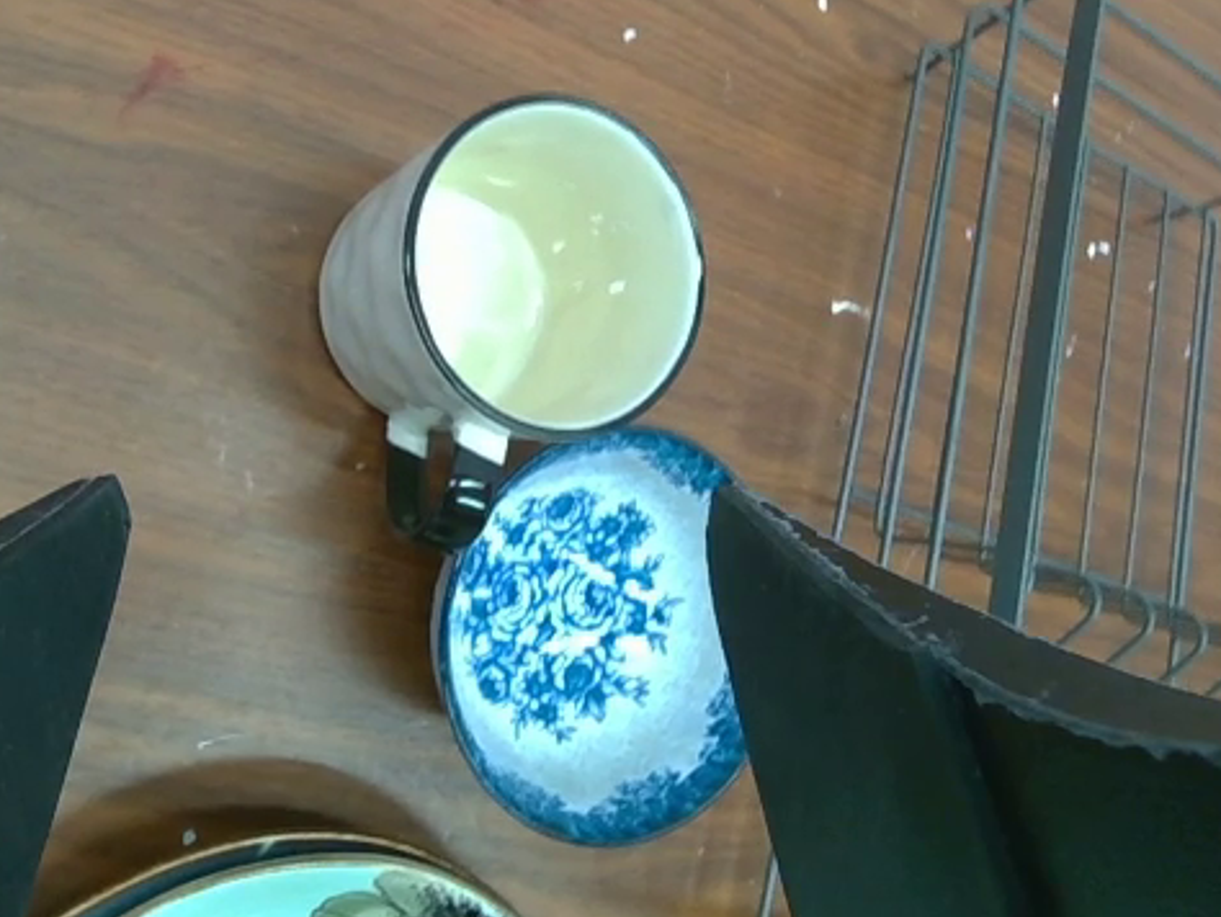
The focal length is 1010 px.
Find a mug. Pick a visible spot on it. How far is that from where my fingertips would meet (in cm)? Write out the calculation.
Where the fingertips would meet: pixel (411, 501), depth ≈ 14.8 cm
Mug: pixel (511, 289), depth ≈ 34.0 cm
Ahead = object depth - fingertip depth = 34.0 - 14.8 = 19.2 cm
Right of the fingertips ≈ 2.3 cm
Down from the fingertips ≈ -4.0 cm
Straight-line distance = √(ahead² + right² + down²) = √(19.2² + 2.3² + (-4.0)²) = 19.7 cm
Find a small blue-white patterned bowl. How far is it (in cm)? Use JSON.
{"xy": [580, 663], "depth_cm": 32.7}
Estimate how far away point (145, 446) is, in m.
0.293
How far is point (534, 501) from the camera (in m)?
0.323
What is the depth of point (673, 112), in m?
0.385
